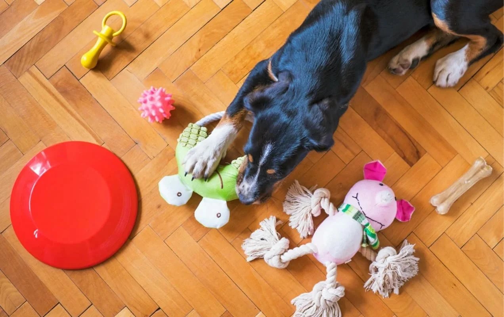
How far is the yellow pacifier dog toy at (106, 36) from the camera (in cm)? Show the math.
Opposite edges: (119, 11), (87, 68)
Actual size ≈ 33.5 cm
Size in pixels = √((119 - 87)² + (68 - 11)²) = 65 px
Focal length ≈ 430 px
Depth = focal length × actual size / size in pixels = 430 × 33.5 / 65 = 221.6 cm
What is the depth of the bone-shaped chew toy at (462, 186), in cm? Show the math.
Opposite edges: (435, 210), (487, 164)
Actual size ≈ 35.8 cm
Size in pixels = √((487 - 435)² + (210 - 164)²) = 69 px
Depth = focal length × actual size / size in pixels = 430 × 35.8 / 69 = 223.1 cm
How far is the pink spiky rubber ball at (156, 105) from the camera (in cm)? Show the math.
Opposite edges: (138, 108), (174, 108)
Actual size ≈ 17.8 cm
Size in pixels = 174 - 138 = 36 px
Depth = focal length × actual size / size in pixels = 430 × 17.8 / 36 = 212.6 cm
